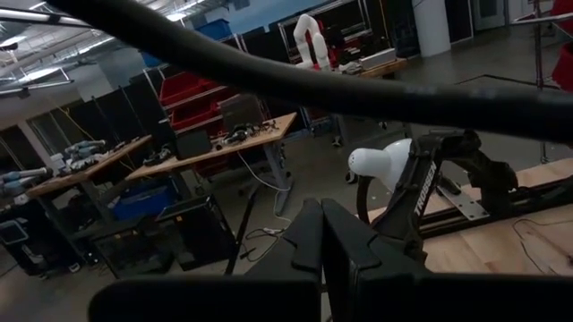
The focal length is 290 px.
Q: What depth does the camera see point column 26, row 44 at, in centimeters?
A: approximately 440.0 cm
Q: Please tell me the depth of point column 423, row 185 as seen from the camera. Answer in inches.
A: approximately 16.3 in
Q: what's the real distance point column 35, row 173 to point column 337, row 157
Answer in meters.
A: approximately 3.512 m
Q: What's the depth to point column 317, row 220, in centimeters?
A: approximately 8.6 cm
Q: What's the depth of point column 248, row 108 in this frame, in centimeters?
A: approximately 338.9 cm
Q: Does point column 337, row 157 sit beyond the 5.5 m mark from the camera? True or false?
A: false
